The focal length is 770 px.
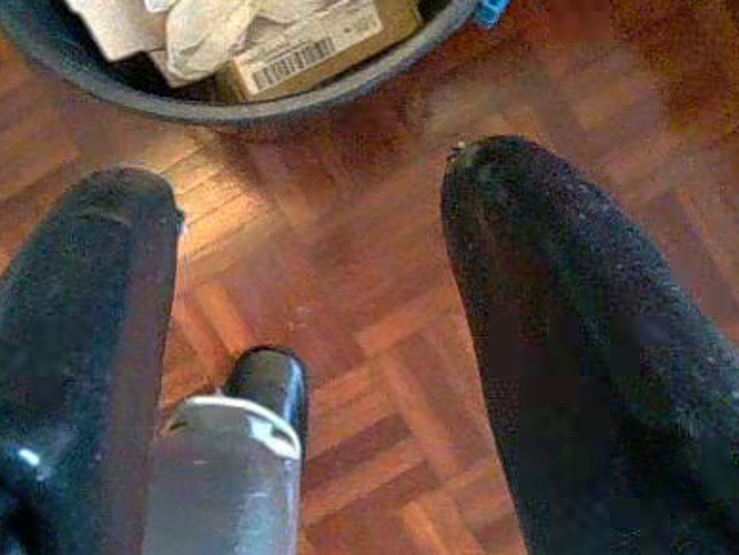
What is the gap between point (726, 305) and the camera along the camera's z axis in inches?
26.42

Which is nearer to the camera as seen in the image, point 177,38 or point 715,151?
point 177,38

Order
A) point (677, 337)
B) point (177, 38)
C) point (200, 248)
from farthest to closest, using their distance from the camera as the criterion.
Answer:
point (200, 248)
point (177, 38)
point (677, 337)

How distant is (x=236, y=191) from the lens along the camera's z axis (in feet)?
2.099

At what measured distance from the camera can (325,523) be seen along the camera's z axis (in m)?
0.658

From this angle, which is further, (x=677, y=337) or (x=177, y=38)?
(x=177, y=38)

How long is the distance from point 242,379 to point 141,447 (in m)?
0.549

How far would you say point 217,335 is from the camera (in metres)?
0.647

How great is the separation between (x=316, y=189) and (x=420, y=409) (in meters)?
0.206

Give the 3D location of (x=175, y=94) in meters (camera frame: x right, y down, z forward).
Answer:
(-0.137, -0.128, 0.524)

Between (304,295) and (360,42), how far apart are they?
0.772 ft

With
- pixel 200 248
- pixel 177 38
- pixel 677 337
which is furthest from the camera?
pixel 200 248

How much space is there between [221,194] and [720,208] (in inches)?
16.53

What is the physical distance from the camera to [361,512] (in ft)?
2.156

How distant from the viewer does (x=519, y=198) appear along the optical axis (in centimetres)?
8.1

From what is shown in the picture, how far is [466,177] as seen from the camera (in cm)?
9.5

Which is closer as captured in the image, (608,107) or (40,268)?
(40,268)

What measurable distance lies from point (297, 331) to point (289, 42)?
25.7cm

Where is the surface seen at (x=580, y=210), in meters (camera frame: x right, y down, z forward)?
(0.020, -0.006, 0.076)

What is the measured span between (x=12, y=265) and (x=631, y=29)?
0.666 m

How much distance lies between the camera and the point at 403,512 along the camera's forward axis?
0.658 metres

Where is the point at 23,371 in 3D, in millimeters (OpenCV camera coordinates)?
(-27, 7, 57)

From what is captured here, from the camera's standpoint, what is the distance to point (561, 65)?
2.131 ft
